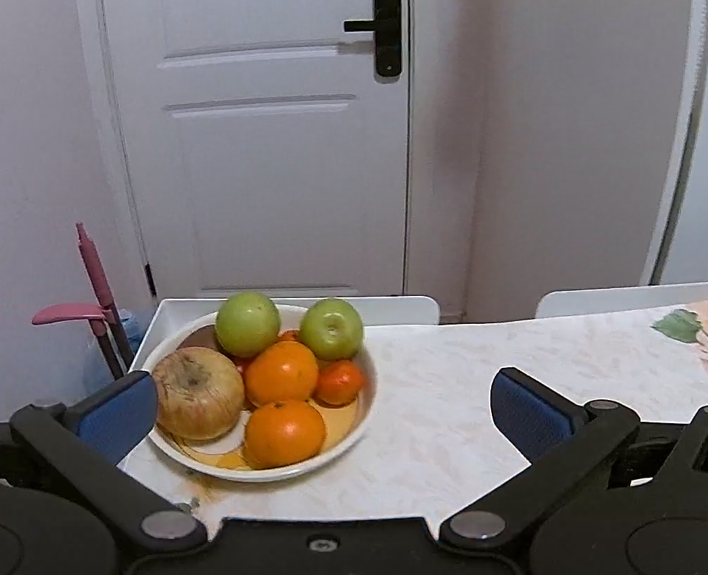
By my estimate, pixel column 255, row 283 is 1.52 metres from the camera.
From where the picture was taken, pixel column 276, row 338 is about 0.42 metres away.
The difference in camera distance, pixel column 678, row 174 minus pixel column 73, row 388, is -0.59 metres.
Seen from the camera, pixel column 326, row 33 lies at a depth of 1.14 metres.
